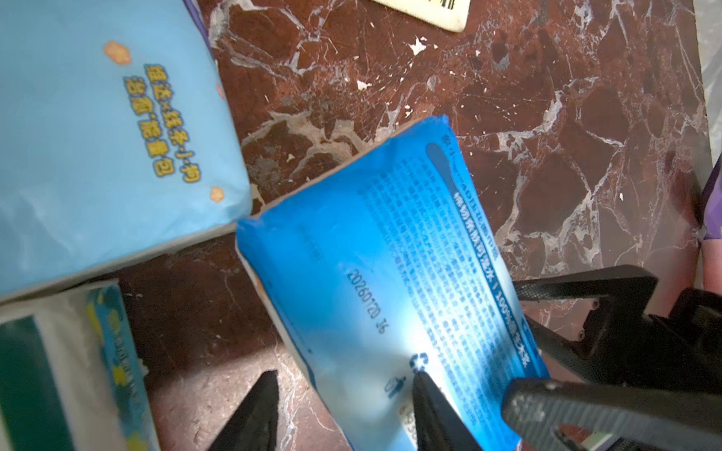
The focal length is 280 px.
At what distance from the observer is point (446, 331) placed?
10.0cm

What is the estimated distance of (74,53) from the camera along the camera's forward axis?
6.7 cm

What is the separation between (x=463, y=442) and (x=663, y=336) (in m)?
0.154

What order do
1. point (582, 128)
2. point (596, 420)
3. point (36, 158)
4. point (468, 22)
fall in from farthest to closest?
point (582, 128)
point (468, 22)
point (596, 420)
point (36, 158)

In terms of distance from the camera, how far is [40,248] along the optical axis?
6.3 cm

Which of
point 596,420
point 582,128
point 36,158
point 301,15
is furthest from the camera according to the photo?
point 582,128

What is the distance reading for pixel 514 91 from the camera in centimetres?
22.0

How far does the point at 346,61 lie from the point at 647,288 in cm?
19.5

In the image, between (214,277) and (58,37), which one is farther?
(214,277)

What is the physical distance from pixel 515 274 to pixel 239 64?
0.223m

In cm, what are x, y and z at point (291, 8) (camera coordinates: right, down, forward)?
(-3.8, -10.9, 15.0)

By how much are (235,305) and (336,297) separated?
0.246ft

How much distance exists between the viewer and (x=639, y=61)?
295 mm

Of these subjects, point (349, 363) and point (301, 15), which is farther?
point (301, 15)

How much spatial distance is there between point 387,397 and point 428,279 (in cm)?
3.9

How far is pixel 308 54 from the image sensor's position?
0.154m

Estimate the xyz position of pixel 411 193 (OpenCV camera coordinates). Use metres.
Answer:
(0.017, -0.010, 0.096)

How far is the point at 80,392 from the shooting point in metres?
0.074

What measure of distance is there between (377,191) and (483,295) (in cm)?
5.5

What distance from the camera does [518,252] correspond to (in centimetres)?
21.7

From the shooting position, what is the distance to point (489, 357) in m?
0.107

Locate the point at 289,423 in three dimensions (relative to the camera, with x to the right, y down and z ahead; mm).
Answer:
(-38, 98, 144)

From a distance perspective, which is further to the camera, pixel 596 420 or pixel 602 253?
pixel 602 253
